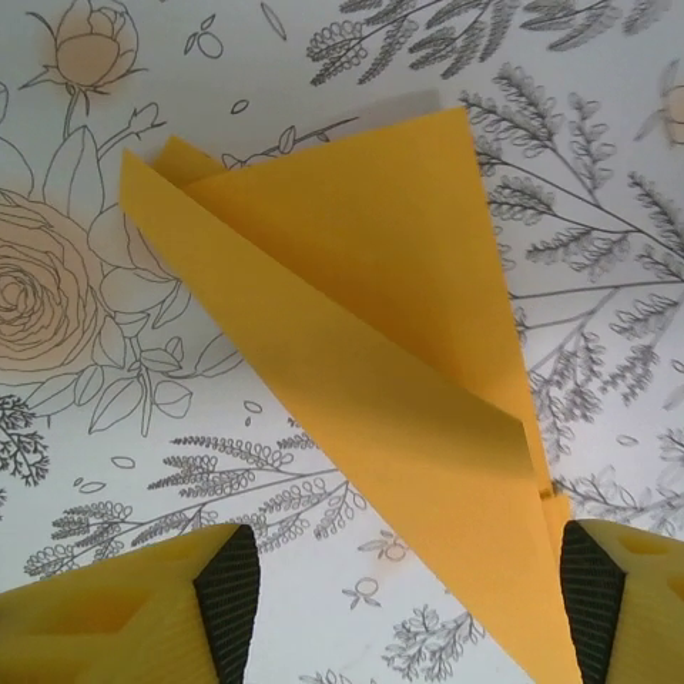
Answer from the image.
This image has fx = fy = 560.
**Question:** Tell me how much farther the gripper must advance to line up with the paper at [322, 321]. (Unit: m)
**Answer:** 0.037 m

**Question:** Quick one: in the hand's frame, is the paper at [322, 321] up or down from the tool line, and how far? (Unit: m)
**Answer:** Up: 0.025 m

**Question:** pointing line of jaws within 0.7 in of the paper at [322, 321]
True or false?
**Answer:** False

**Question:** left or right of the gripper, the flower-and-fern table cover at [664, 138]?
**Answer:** Right

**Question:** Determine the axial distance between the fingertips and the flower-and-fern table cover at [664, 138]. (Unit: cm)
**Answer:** 7.3 cm

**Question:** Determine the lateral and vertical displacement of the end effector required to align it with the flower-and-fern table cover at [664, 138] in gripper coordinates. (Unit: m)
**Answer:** Right: 0.063 m, then up: 0.058 m

